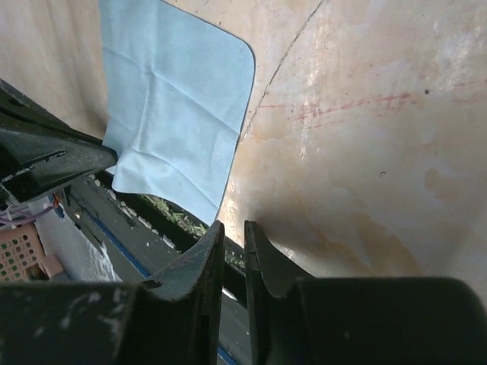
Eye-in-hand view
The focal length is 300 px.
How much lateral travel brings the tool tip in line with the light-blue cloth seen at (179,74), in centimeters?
2.8 cm left
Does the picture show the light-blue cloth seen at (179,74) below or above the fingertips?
above
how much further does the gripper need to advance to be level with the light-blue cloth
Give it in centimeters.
6.1 cm
